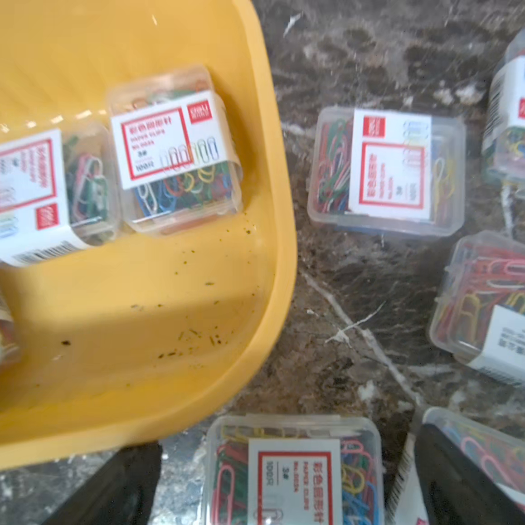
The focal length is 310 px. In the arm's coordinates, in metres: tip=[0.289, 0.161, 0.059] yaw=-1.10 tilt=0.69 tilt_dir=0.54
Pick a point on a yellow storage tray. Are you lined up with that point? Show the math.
Yellow storage tray: at (149, 322)
Spot straight below the gripper: (295, 418)
Gap right in the image ≈ -0.072 m
Gap up in the image ≈ 0.038 m
Image right, in the arm's axes = (cos(yaw), sin(yaw)) = (cos(-1.10), sin(-1.10)) = (0.454, -0.891)
Image up, in the arm's axes = (-sin(yaw), cos(yaw)) = (0.891, 0.454)
Move = gap right * image right + gap up * image up = -0.072 * (0.454, -0.891) + 0.038 * (0.891, 0.454) = (0.001, 0.081) m
Goal = tip + move = (0.289, 0.161) + (0.001, 0.081) = (0.290, 0.242) m
Length of the move = sqrt(0.001^2 + 0.081^2) = 0.081 m
Lined up (within 0.02 m)? 0.081 >= 0.02, so no
